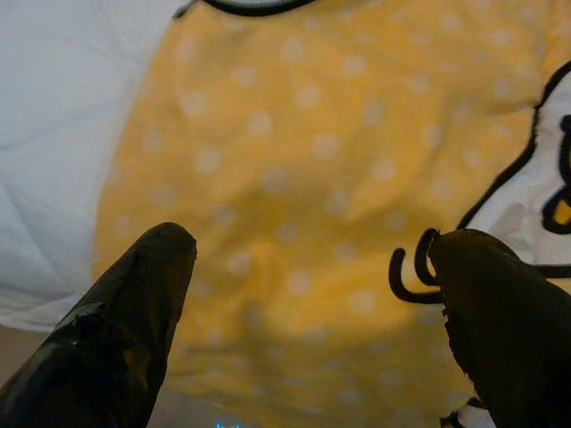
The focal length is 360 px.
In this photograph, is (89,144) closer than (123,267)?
No

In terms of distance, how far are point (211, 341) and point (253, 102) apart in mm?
125

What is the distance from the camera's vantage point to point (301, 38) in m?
0.181

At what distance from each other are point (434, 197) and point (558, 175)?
65 millimetres

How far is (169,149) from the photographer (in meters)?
0.173

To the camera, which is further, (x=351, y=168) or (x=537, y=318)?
(x=351, y=168)

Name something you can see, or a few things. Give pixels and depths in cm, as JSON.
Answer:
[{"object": "yellow fabric", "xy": [304, 177], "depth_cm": 16.5}]

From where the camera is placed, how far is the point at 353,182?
0.167 metres

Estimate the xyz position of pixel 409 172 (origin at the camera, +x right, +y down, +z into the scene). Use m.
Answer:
(0.058, -0.018, 0.169)

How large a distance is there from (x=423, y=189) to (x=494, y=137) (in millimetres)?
54

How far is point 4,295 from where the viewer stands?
0.229 metres

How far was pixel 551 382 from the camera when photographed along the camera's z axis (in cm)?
5.9

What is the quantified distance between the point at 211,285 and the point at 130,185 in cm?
6.4

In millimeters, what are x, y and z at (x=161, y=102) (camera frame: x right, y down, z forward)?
(-61, -54, 175)

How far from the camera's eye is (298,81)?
17.3 cm

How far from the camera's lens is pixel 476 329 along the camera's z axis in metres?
0.080

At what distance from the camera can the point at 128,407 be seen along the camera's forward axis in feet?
0.197

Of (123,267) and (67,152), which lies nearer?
(123,267)
